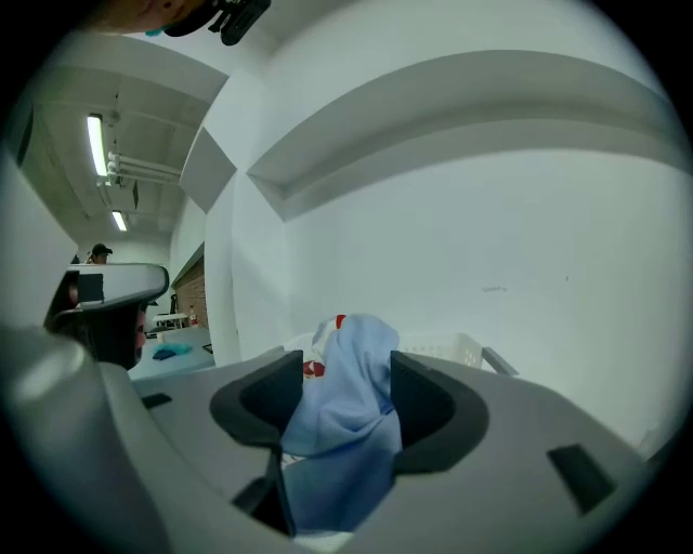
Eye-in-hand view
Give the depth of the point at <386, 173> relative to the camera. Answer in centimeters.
36.3cm.
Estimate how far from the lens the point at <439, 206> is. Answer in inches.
12.0in.
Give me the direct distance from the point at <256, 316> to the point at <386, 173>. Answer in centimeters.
53.0cm.
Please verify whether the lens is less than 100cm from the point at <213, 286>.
Yes.
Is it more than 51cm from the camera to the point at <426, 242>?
No.
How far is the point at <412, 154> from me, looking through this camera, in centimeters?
32.5cm.
